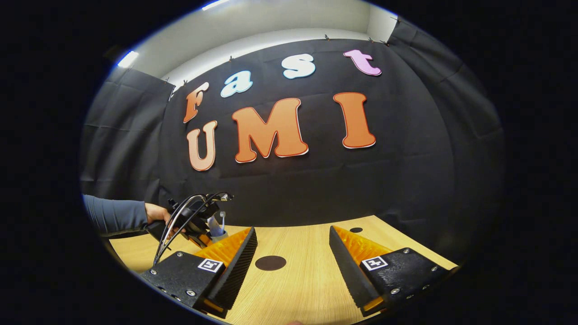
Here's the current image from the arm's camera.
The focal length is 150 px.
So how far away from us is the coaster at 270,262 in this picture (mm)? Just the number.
339

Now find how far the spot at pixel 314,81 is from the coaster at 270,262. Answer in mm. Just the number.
862

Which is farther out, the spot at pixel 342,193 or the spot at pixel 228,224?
spot at pixel 228,224

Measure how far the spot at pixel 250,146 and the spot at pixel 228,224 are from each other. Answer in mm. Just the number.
524

